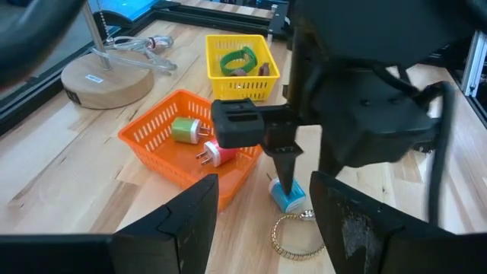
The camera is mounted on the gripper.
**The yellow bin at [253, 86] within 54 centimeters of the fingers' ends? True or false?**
true

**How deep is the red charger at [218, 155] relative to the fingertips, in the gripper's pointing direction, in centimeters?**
18.7

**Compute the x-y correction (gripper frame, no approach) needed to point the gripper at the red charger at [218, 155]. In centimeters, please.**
4.4 to the left and 6.9 down

